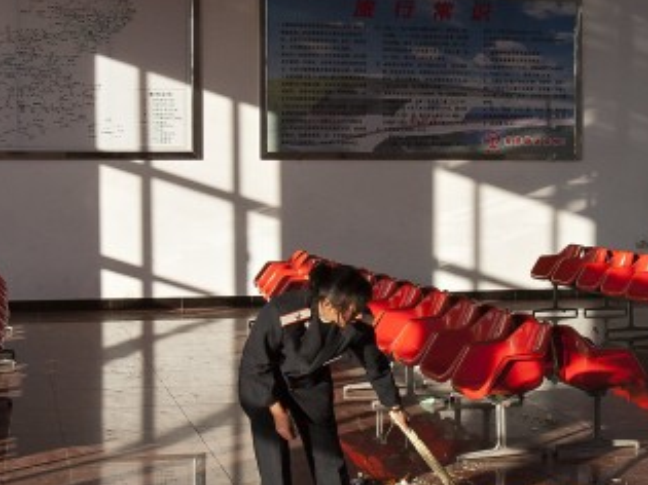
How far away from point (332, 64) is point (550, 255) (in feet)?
9.68

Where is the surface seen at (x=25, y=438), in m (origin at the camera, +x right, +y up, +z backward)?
(-1.57, -1.03, -7.24)

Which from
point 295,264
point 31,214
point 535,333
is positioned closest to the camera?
point 535,333

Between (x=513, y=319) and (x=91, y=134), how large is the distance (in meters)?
7.19

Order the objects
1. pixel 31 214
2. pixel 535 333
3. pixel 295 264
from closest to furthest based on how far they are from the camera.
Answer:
pixel 535 333
pixel 295 264
pixel 31 214

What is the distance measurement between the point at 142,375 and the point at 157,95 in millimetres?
4651

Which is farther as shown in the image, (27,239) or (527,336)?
(27,239)

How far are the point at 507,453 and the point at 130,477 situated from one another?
1838 millimetres

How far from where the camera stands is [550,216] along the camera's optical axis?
14.6 meters

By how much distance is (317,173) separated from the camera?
13987 mm

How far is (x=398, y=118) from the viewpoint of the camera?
14187mm

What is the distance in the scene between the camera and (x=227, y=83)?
1363cm

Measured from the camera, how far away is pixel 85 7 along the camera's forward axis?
13.2 m

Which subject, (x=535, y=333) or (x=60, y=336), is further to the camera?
(x=60, y=336)

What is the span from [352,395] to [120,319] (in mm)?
4718

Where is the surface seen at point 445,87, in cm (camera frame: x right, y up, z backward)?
(127, 162, -1430)

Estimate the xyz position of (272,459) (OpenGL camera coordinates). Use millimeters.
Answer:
(-182, -771, -4866)

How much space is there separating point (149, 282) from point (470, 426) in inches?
260

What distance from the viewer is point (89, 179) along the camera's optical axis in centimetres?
1339

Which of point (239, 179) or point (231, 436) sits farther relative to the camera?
point (239, 179)

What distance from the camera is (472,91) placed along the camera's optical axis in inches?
566

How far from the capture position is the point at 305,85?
547 inches

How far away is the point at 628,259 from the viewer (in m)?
11.7
